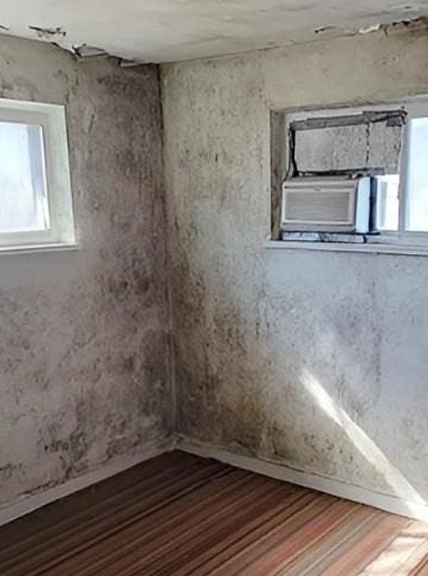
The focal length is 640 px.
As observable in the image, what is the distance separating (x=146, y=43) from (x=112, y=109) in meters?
0.50

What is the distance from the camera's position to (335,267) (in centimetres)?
317

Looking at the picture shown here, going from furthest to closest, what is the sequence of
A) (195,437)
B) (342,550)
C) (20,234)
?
(195,437), (20,234), (342,550)

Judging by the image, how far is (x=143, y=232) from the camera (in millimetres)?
3744

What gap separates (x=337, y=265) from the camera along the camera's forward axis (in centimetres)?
316

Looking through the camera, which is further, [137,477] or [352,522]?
[137,477]

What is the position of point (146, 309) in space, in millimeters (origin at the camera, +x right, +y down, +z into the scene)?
(-393, 127, 3794)

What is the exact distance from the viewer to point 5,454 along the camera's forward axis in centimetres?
315

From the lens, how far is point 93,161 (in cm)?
346

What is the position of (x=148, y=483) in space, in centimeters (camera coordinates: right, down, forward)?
(-36, 108, 354)

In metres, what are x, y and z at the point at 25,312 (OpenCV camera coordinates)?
(-0.91, 0.12, 3.19)

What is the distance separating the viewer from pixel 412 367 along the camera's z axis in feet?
9.65

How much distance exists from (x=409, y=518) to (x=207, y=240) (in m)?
1.83

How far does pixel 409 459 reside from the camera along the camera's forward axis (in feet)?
9.85

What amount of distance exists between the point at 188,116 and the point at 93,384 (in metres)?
1.57

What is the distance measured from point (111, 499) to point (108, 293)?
3.59 ft

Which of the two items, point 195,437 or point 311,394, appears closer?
point 311,394

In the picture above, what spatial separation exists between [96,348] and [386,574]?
1867 mm

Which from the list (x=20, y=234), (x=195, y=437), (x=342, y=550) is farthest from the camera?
(x=195, y=437)

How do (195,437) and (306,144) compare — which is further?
(195,437)

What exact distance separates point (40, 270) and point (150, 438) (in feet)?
4.17

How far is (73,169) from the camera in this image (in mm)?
3370

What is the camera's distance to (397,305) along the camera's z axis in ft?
9.71
